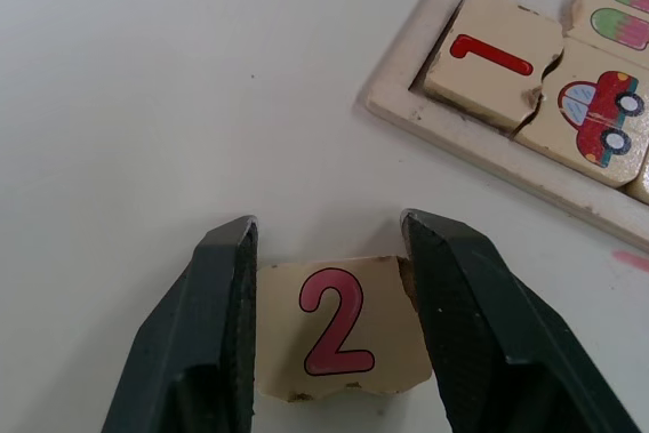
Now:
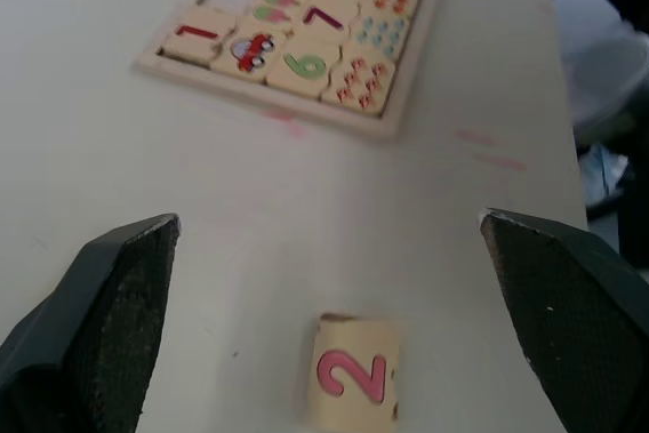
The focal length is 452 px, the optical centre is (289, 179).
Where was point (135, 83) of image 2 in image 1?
[370, 148]
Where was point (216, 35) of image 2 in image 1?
[529, 68]
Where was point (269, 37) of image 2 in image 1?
[629, 81]
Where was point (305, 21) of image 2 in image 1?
out of view
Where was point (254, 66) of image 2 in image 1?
[608, 149]
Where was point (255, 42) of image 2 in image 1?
[604, 92]
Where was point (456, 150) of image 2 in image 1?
out of view
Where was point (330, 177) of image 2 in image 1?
out of view
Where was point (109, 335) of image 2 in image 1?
on the gripper
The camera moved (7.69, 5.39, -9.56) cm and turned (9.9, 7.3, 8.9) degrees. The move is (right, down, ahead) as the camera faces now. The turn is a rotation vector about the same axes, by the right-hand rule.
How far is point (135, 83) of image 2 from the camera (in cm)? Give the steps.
Match in image 1: (370, 148)
Lens distortion: small
Without the rotation = (370, 148) rotated by (-9.9, -7.3, -8.9) degrees = (312, 218)
Parallax in x = 312 - 135 = 177 px
Pixels from centre = 312 - 289 = 23 px
Depth = (focal length × move right - pixels from centre × move ahead) / parallax = (452 × 7.69 - 23 × (-9.56)) / 177 = (3475.88 - (-219.88)) / 177 = 3695.76 / 177 = 20.9 cm
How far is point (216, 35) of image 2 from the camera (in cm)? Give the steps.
Match in image 1: (529, 68)
Lens distortion: small
Without the rotation = (529, 68) rotated by (-9.9, -7.3, -8.9) degrees = (441, 123)
Parallax in x = 441 - 216 = 225 px
Pixels from centre = 441 - 289 = 152 px
Depth = (focal length × move right - pixels from centre × move ahead) / parallax = (452 × 7.69 - 152 × (-9.56)) / 225 = (3475.88 - (-1453.12)) / 225 = 4929 / 225 = 21.9 cm
